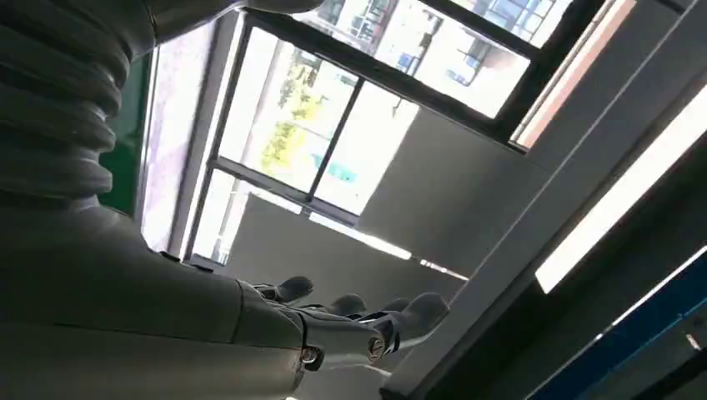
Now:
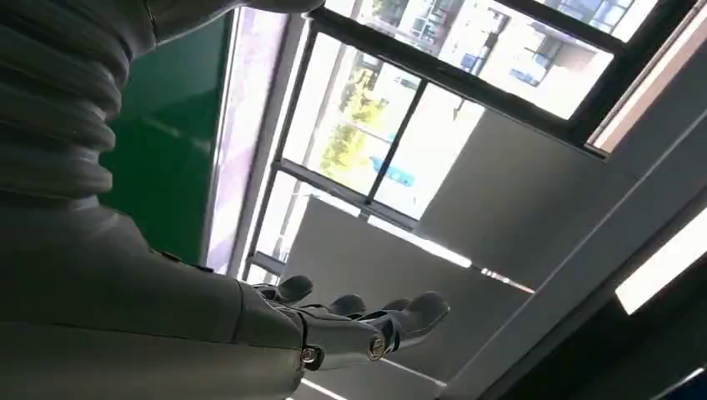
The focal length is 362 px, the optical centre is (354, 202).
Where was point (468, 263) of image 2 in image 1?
[408, 256]
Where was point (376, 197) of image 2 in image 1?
[316, 194]
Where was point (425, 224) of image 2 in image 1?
[366, 219]
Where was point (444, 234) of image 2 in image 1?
[385, 228]
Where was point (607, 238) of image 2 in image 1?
[529, 227]
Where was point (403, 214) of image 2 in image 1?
[344, 210]
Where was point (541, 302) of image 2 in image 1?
[474, 287]
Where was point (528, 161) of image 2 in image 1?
[460, 157]
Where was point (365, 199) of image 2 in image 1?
[306, 196]
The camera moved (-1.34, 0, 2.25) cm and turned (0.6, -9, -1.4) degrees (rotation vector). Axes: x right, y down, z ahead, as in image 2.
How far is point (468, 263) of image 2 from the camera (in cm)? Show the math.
Same point in image 1: (408, 256)
Lens distortion: small
Without the rotation = (408, 256) rotated by (-0.6, 9, 1.4) degrees = (467, 264)
Disparity in x = 467 - 468 = -1 px, too small to triangulate
Estimated depth ~ 309.5 cm
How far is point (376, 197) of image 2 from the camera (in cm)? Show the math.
Same point in image 1: (316, 194)
Lens distortion: small
Without the rotation = (316, 194) rotated by (-0.6, 9, 1.4) degrees = (373, 198)
Disparity in x = 373 - 376 = -3 px, too small to triangulate
Estimated depth ~ 307.3 cm
